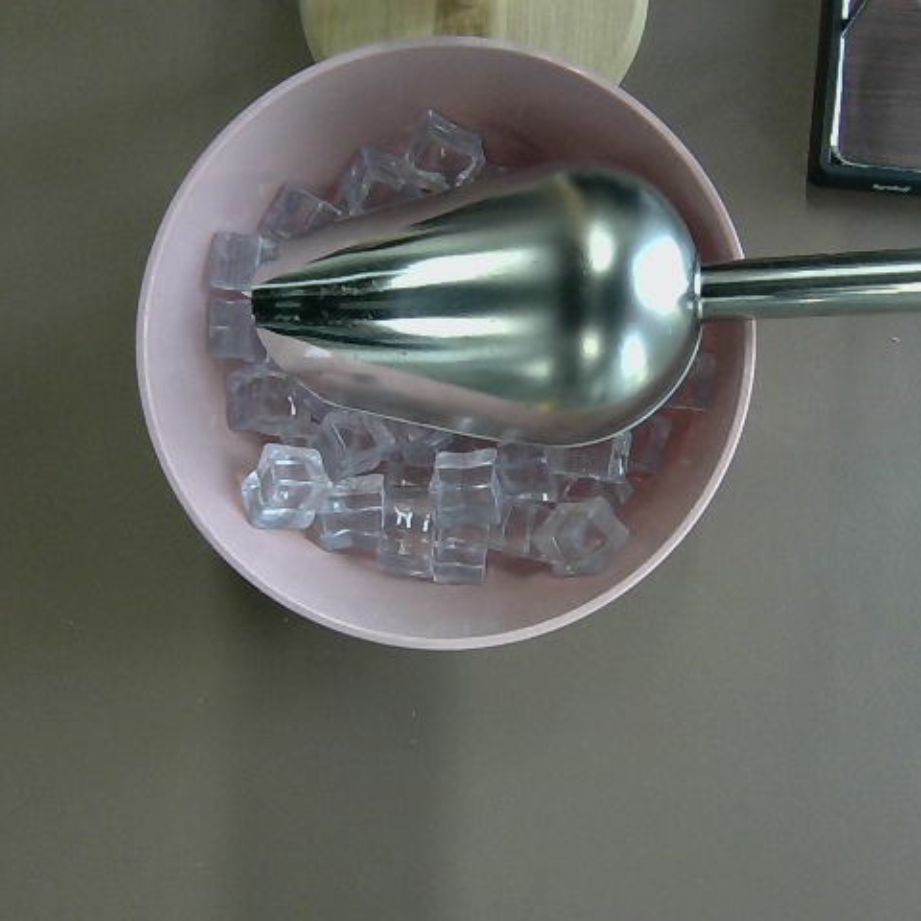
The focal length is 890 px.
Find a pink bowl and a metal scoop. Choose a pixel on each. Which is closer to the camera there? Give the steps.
Pink bowl: at (540, 110), depth ≈ 31.1 cm
Metal scoop: at (536, 311), depth ≈ 27.3 cm
Comparison: 27.3 < 31.1
Closer to the camera: metal scoop
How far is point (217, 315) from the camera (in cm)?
31.6
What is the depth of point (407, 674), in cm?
37.9
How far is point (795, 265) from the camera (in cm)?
26.7
